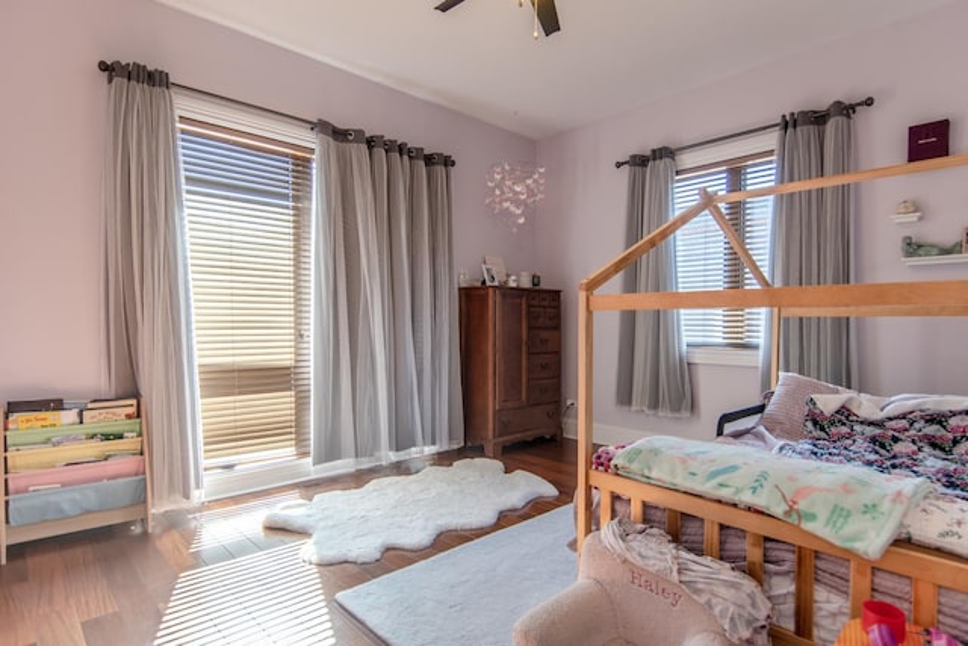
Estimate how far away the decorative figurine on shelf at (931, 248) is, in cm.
270.1
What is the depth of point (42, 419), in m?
2.277
